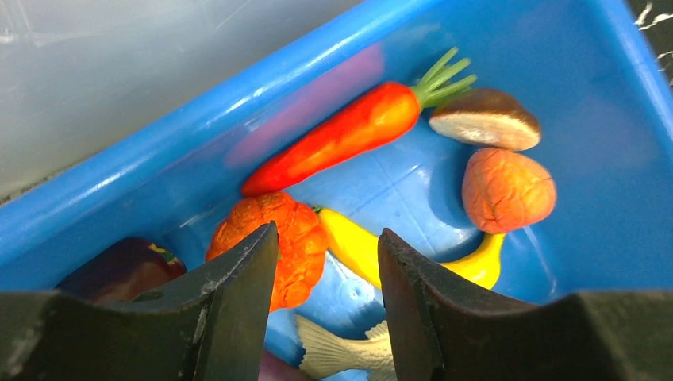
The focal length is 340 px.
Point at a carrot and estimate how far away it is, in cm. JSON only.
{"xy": [341, 135], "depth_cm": 24.1}
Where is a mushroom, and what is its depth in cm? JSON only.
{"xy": [486, 119], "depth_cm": 22.2}
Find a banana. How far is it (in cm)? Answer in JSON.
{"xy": [353, 246], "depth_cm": 24.5}
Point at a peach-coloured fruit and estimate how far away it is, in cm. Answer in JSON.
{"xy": [508, 190], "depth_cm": 23.8}
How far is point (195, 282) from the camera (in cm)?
8.6
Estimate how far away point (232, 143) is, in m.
0.180
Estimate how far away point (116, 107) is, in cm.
20.6
